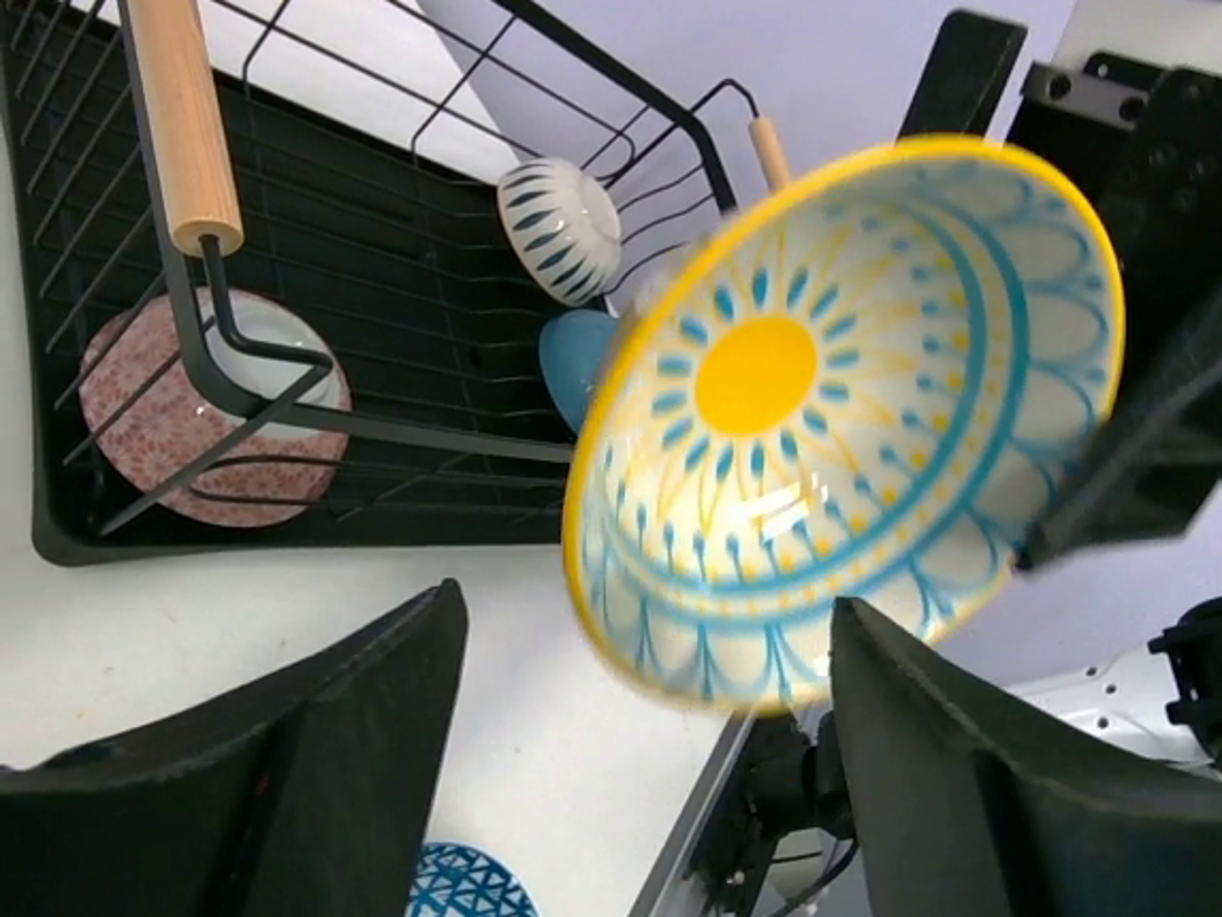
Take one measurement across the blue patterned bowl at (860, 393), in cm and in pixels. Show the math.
Real size ~ 11.8 cm
Opposite edges: (666, 693), (1005, 148)
Size in the image = sqrt((1005 - 666)**2 + (693 - 148)**2) = 642 px
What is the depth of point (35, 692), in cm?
35.0
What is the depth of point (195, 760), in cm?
7.2
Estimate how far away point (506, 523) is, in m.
0.56
